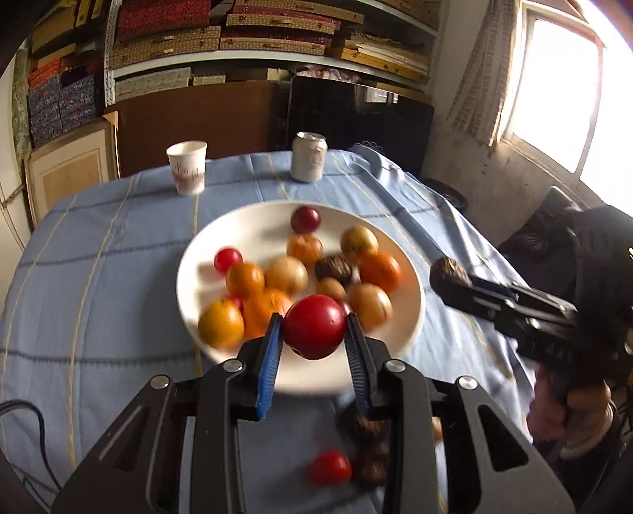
<question>Please compute the straight-line distance between the white plate @ (412,277) and the red tomato @ (315,331). Answer in cm. A rough figure will do.</question>
<answer>approx. 19 cm</answer>
<question>Can you tell if the red tomato @ (315,331) is closer to the camera than the white plate @ (412,277)? Write 1 for yes and 0 for no.</question>
<answer>1</answer>
<question>How much distance separates the camera from the point at (333,464), in cm? A rough figure will do.</question>
<answer>approx. 12 cm</answer>
<question>how much farther is the point at (164,137) compared to the point at (167,331)
Answer in cm. A rough figure will do.</question>
<answer>approx. 69 cm</answer>
<question>distance from the point at (369,326) to the point at (378,92), in cm? A rough figure will do.</question>
<answer>approx. 133 cm</answer>
<question>So how far away from us is the point at (378,92) in this picture, in cm? A rough figure will do.</question>
<answer>approx. 107 cm</answer>
<question>is the point at (385,448) behind the point at (472,188) depth-wise
Write 1 for yes and 0 for no.</question>
<answer>0</answer>
<question>Could you estimate how far the point at (369,326) is from the camera, in cm? A rough figure will do.</question>
<answer>approx. 22 cm</answer>
